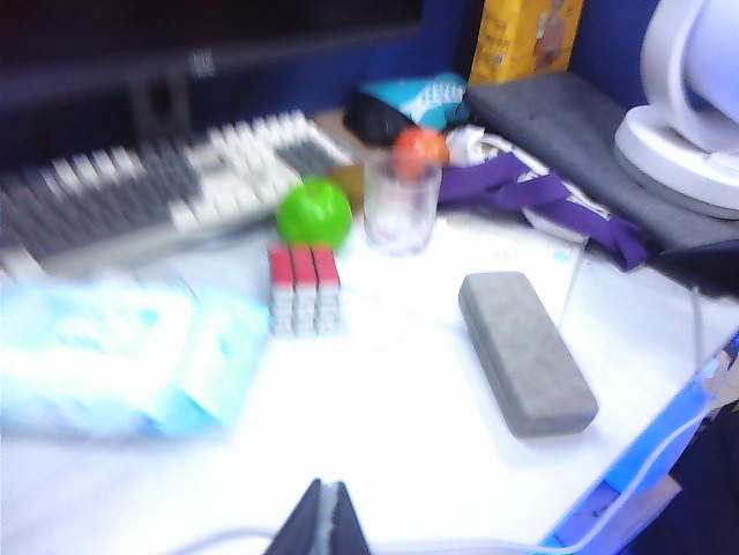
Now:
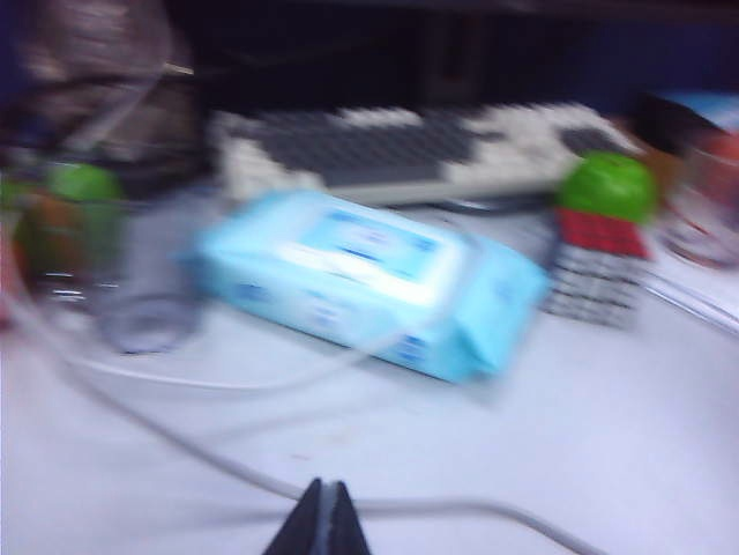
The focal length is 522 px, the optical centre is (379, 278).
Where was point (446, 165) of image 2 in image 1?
[169, 214]
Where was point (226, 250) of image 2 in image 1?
out of view
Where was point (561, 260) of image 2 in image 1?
[277, 297]
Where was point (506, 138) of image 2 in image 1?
[227, 167]
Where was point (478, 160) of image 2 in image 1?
[201, 199]
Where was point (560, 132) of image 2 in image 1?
[276, 151]
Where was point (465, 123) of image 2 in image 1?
[185, 157]
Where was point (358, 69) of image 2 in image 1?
[58, 119]
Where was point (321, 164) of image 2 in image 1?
[36, 242]
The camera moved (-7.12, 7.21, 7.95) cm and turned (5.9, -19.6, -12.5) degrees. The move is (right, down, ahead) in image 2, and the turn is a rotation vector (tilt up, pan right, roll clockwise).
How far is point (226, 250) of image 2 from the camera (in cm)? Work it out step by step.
In image 1: out of view, so can't triangulate
Depth ≈ 33.3 cm
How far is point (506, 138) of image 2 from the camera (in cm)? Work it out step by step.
In image 1: (227, 167)
Lens distortion: small
Corrected for the turn = (227, 167) rotated by (-5.9, 19.6, 12.5) degrees = (430, 215)
Shift in y = 215 - 138 = 77 px
Pixels from centre = 215 - 278 = -63 px
Depth = (focal length × move down - pixels from centre × move ahead) / shift = (522 × 7.21 - (-63) × 7.95) / 77 = (3763.62 - (-500.85)) / 77 = 4264.47 / 77 = 55.4 cm
